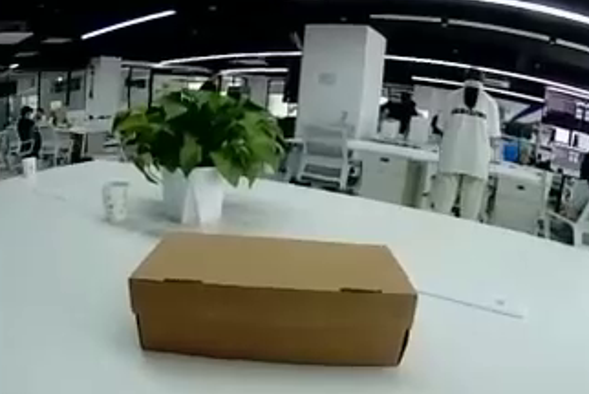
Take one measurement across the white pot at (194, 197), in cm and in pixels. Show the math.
Physical span ≈ 14.2 cm
Edges: (163, 196), (224, 196)
Span in the image = 224 - 163 = 61 px
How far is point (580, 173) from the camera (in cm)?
249.8
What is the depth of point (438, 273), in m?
0.687
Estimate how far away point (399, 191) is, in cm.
333.8
